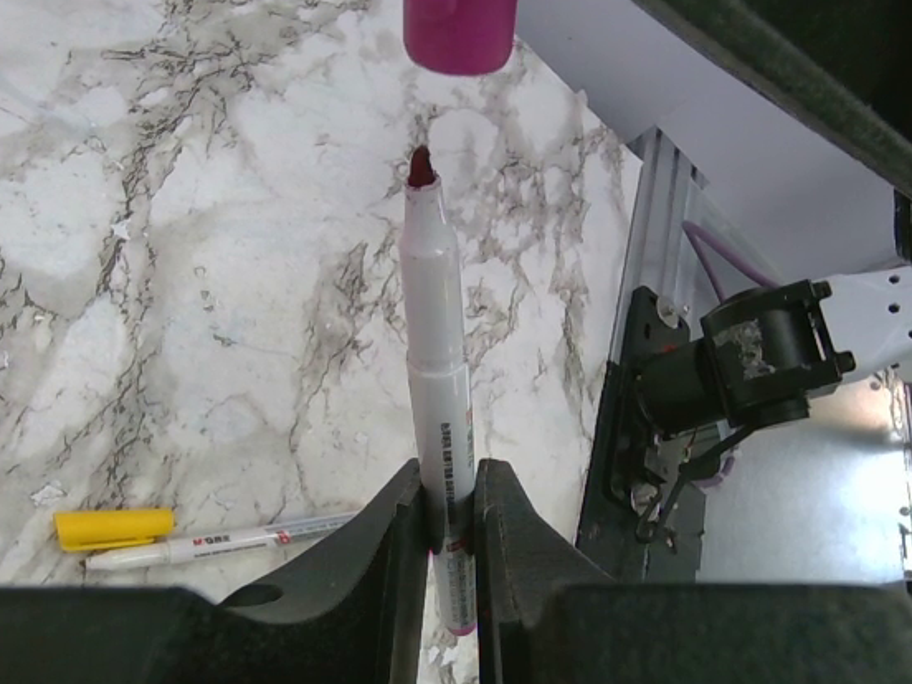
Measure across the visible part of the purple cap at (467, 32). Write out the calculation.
True size ≈ 1.1 cm
Edges: (403, 32), (513, 32)
Size in the image = 513 - 403 = 110 px
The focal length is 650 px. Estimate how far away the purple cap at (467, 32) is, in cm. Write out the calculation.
Distance from the camera = focal length × true size / size in the image = 650 × 1.1 / 110 = 6.5 cm
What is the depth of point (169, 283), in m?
0.300
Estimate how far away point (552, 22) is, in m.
0.573
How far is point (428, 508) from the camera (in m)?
0.126
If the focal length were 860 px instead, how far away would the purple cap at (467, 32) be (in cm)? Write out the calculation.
Distance from the camera = focal length × true size / size in the image = 860 × 1.1 / 110 = 8.6 cm
